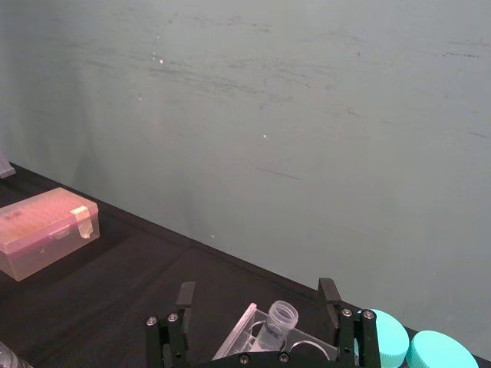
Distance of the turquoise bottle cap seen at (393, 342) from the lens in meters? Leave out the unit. 0.176
